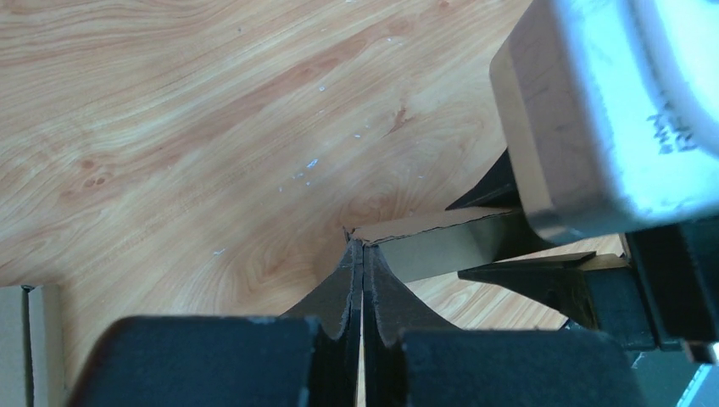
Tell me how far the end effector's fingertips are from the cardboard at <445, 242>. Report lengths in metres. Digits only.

0.039

